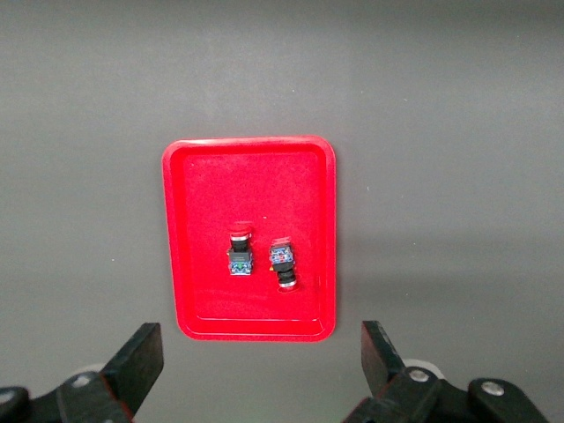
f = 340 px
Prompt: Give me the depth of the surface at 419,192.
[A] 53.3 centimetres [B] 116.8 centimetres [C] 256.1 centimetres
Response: A

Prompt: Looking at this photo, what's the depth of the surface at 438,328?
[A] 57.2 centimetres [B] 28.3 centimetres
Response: A

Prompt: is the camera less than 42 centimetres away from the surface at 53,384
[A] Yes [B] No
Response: B

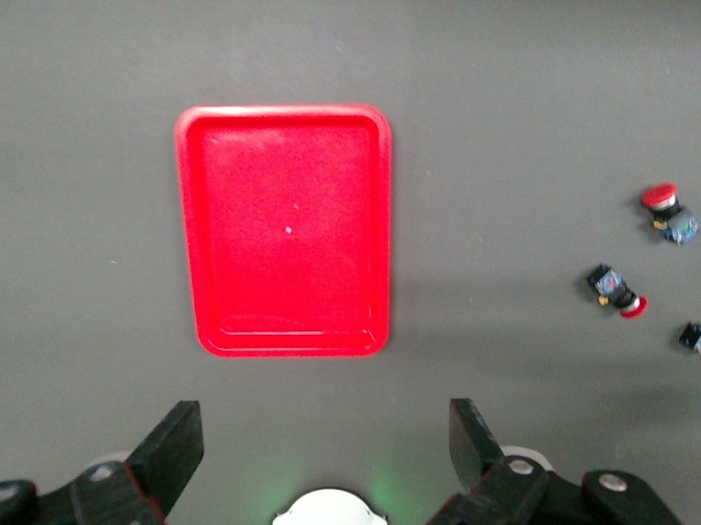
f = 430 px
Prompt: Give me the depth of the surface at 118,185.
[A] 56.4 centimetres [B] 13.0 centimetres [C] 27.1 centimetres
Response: A

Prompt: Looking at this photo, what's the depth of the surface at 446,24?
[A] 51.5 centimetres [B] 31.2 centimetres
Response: A

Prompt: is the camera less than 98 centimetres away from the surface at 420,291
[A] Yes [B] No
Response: A

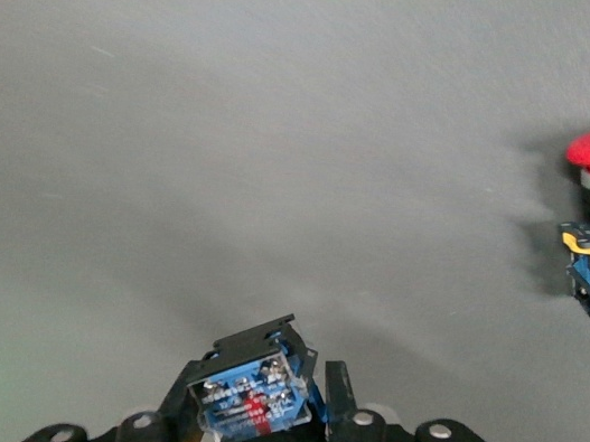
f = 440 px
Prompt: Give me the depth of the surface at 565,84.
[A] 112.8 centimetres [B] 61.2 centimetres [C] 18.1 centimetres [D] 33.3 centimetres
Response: C

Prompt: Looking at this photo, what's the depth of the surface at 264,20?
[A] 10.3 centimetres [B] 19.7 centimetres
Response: B

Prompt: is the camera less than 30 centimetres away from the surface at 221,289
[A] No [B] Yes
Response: B

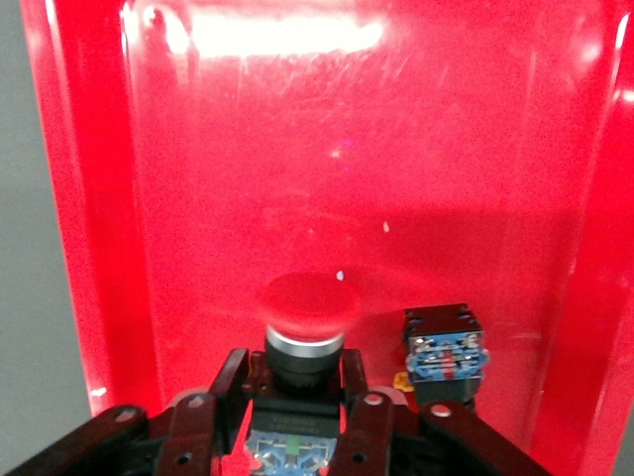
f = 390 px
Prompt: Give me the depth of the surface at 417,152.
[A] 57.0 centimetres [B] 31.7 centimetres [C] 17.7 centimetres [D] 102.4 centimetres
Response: C

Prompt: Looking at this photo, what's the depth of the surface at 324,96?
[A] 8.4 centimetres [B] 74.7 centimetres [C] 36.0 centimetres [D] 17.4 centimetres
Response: D

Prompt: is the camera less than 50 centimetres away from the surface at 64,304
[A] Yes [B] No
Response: A

